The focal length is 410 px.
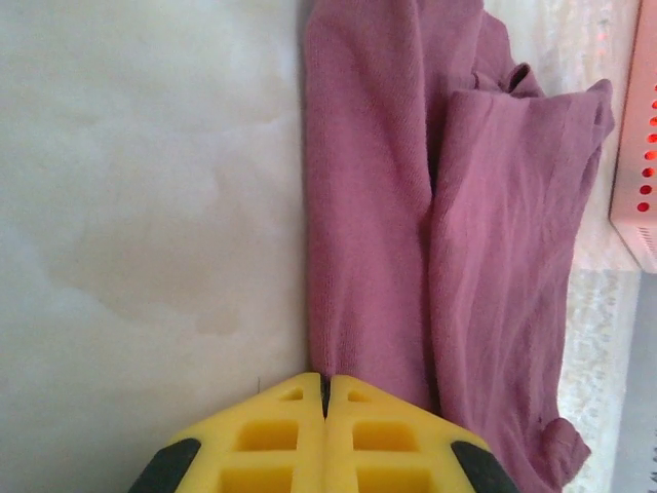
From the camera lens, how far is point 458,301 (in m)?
0.114

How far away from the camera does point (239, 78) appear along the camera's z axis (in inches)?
2.96

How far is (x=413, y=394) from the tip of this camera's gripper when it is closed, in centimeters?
3.4

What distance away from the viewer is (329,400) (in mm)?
79

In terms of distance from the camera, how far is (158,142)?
6.6 centimetres

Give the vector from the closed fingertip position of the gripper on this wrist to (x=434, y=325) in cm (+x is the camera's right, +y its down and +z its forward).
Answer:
(3.1, -1.3, 1.9)

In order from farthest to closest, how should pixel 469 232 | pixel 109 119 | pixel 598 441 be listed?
pixel 598 441 > pixel 469 232 > pixel 109 119

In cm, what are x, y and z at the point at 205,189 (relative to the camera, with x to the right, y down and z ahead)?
(-2.1, -1.1, 7.3)

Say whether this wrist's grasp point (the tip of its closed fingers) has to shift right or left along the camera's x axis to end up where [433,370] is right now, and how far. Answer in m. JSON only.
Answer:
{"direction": "right", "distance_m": 0.032}

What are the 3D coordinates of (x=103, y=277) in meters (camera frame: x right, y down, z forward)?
(-0.033, 0.004, 0.061)

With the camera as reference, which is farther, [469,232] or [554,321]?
[554,321]

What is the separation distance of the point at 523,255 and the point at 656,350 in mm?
622

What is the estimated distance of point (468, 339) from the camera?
0.422 feet

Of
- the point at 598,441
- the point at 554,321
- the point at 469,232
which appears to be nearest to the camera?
the point at 469,232

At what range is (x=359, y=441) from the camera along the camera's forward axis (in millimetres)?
71

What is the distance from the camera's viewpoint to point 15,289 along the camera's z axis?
0.054 meters

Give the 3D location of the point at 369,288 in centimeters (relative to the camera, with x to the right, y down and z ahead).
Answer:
(1.1, 0.9, 9.8)

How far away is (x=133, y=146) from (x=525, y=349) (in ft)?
0.540

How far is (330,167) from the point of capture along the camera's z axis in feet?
0.284

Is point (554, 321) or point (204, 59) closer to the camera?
point (204, 59)

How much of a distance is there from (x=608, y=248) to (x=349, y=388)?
1.243 feet

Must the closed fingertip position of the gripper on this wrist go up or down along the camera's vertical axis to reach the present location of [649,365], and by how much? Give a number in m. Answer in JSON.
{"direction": "down", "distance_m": 0.137}

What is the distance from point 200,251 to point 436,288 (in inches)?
2.55

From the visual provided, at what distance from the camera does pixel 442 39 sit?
0.346ft

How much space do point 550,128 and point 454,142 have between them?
0.071 meters

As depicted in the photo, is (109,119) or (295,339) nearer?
(109,119)

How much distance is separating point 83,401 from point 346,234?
0.058 metres
